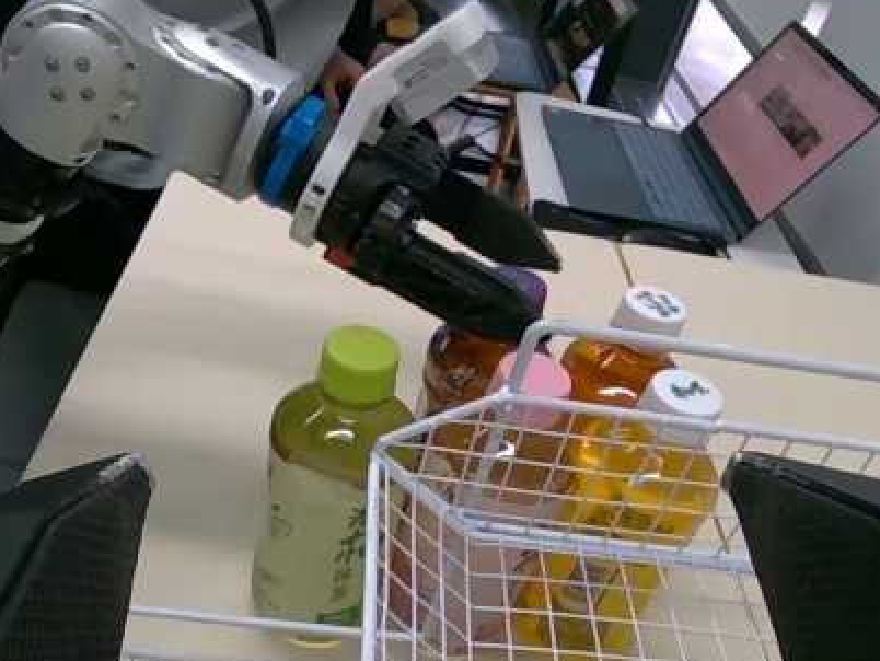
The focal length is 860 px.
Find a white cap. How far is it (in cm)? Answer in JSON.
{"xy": [651, 309], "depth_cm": 36.6}
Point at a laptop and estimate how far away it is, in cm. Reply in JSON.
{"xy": [705, 182], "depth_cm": 113.1}
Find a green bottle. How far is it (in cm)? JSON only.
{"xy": [325, 427], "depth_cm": 32.1}
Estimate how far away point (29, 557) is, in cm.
7.0
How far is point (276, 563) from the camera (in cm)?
36.1
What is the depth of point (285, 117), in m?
0.342
